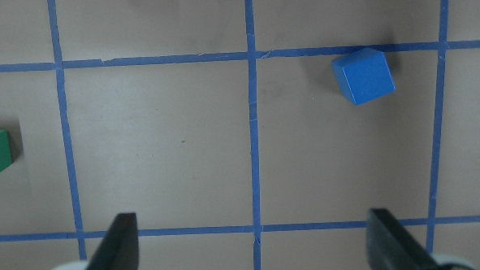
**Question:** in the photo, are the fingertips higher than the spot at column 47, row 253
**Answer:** yes

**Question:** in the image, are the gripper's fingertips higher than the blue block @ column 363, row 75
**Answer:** no

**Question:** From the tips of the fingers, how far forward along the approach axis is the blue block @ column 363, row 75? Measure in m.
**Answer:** 0.269 m

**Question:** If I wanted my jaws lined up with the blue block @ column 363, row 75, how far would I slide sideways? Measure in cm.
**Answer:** 14.6 cm right

